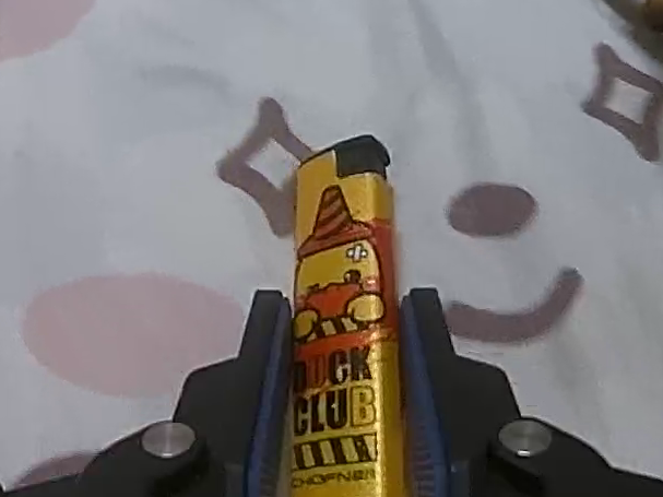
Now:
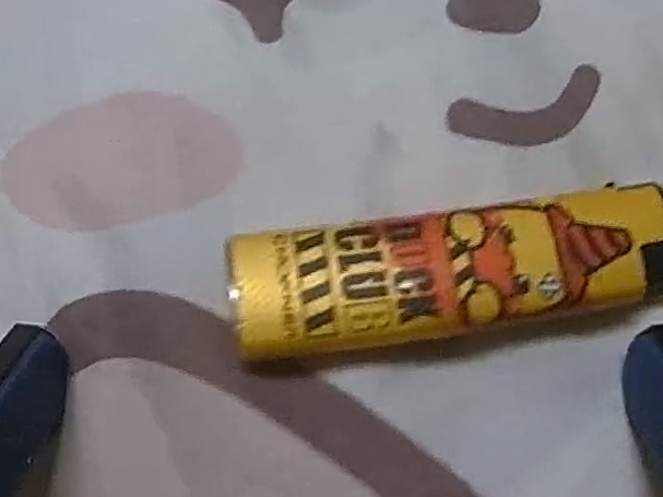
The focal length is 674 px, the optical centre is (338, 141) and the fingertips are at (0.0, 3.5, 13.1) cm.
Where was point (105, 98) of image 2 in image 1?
[126, 274]
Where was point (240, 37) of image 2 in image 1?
[257, 228]
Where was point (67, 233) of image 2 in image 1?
[82, 390]
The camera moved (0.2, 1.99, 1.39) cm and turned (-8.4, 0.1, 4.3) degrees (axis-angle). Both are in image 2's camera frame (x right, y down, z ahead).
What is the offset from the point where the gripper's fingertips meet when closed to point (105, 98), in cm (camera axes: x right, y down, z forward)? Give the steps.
Same point in image 1: (126, 274)
Lens distortion: too large to triangulate
Depth by eye ≈ 12.8 cm
Right of the camera ≈ -4.6 cm
Down from the camera ≈ -0.9 cm
From the fingertips = (right, down, depth) - fingertips = (-4.6, -0.9, 12.8) - (0.0, 3.5, 13.1) = (-4.6, -4.4, -0.3) cm
Would closing now pinch that exact spot? no
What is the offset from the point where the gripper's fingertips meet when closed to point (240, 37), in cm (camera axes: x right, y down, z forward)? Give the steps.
Same point in image 1: (257, 228)
Lens distortion: small
Without the rotation = (257, 228) rotated by (8.4, -0.1, -4.3) degrees = (260, 135)
Disparity in y = 135 - 37 = 98 px
Pixels from centre = 135 - 141 = -6 px
Depth = (focal length × move down - pixels from centre × move ahead) / disparity = (674 × 1.99 - (-6) × 1.39) / 98 = (1341.26 - (-8.34)) / 98 = 1349.6 / 98 = 13.8 cm
Right of the camera = (x - centre x) × depth / focal length = (240 - 338) × 13.8 / 674 = -2.0 cm
Down from the camera = (y - centre y) × depth / focal length = (37 - 141) × 13.8 / 674 = -2.1 cm
From the fingertips = (right, down, depth) - fingertips = (-2.0, -2.1, 13.8) - (0.0, 3.5, 13.1) = (-2.0, -5.6, 0.7) cm
Would closing now pinch that exact spot? no
